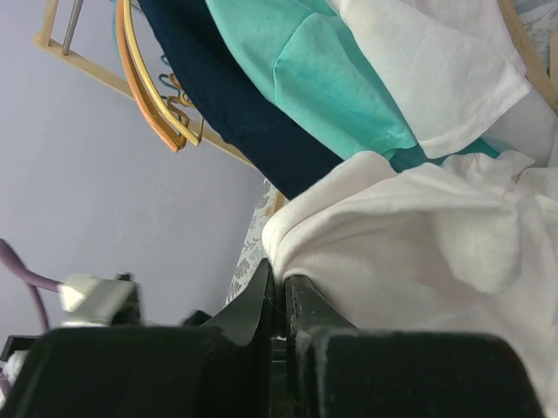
Question: Can you tell how far the spot at pixel [284, 84] is from the camera in millimeters? Reply in plain English.
Answer: Close to 251 mm.

Question: Where along the depth axis is the spot at pixel [76, 229], counting from the camera in millimeters? Reply in plain English.
Answer: Estimated at 787 mm.

Question: Quick one: the spot at pixel [387, 219] nearer the lens than the spot at pixel [75, 196]?
Answer: Yes.

Question: Straight-line distance, the spot at pixel [421, 293] to the spot at pixel [432, 259] in millimeters? Reply in plain English.
Answer: Just about 18 mm.

Question: From where this photo was taken, how far away is the spot at pixel [435, 191] in millimeters? Reply in plain English.
Answer: Its depth is about 153 mm.

Question: Along the viewing direction, how far away is the spot at pixel [432, 259] in millimeters? Reply in plain English.
Answer: Close to 163 mm.

